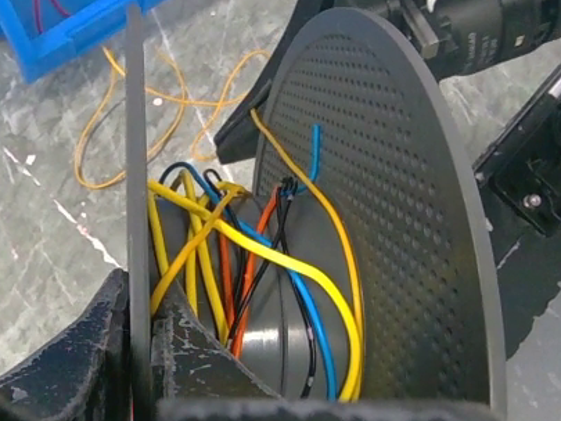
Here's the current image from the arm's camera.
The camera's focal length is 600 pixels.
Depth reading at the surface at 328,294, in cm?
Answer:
Around 16.0 cm
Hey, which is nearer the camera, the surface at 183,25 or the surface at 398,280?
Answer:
The surface at 398,280
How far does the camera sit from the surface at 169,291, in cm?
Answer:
Around 12.1 cm
